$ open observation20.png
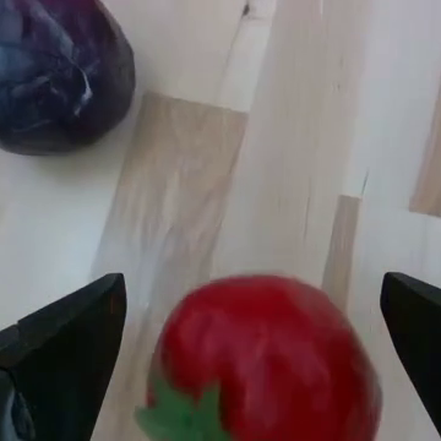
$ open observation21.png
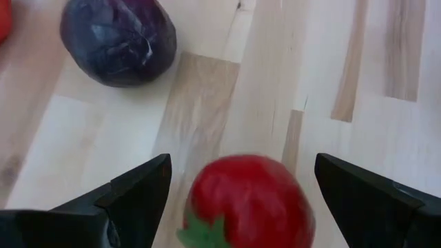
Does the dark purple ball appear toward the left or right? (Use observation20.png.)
Left
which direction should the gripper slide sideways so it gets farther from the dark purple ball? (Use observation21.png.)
Right
